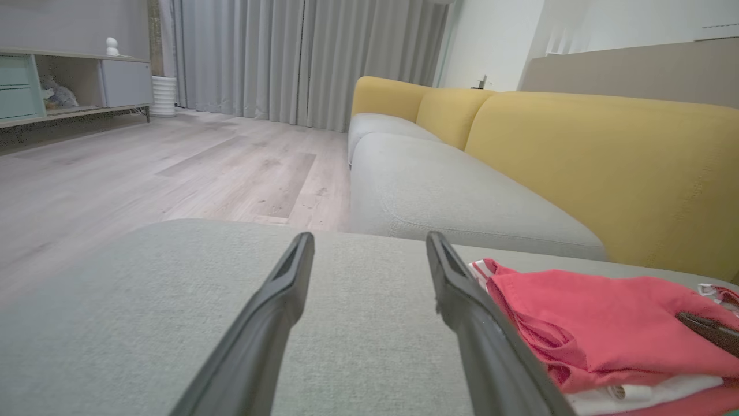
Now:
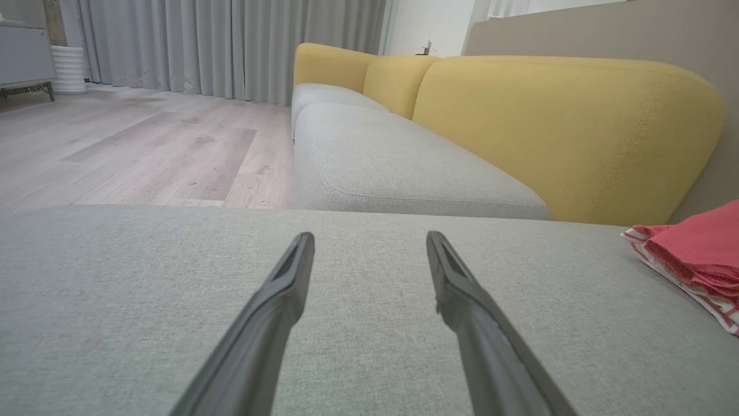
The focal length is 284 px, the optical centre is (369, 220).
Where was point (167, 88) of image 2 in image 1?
[241, 113]
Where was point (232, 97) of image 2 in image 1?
[295, 123]
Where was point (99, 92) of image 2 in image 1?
[185, 116]
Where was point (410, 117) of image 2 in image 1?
[463, 148]
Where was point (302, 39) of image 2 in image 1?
[362, 71]
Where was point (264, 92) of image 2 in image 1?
[324, 119]
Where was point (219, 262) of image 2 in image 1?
[317, 274]
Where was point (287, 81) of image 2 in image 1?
[346, 110]
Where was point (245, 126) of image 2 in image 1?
[306, 150]
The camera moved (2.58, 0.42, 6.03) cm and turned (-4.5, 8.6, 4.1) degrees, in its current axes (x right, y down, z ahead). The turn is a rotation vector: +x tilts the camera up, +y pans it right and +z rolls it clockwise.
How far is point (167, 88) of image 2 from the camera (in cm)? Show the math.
Match in image 1: (241, 113)
Lens distortion: small
Without the rotation = (241, 113) rotated by (4.5, -8.6, -4.1) degrees = (170, 88)
Disparity in x = 170 - 167 = 3 px, too small to triangulate
Estimated depth ~ 285.5 cm
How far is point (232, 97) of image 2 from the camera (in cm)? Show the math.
Match in image 1: (295, 123)
Lens distortion: small
Without the rotation = (295, 123) rotated by (4.5, -8.6, -4.1) degrees = (236, 99)
Disparity in x = 236 - 232 = 4 px, too small to triangulate
Estimated depth ~ 306.1 cm
